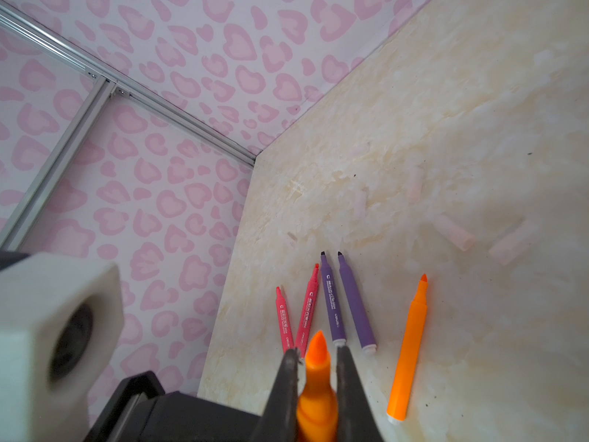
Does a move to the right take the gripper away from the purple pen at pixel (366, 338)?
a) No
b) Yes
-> a
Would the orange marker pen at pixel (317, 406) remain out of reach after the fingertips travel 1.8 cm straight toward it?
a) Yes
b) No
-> a
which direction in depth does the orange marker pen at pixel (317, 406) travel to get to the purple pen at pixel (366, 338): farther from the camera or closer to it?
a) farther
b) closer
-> a
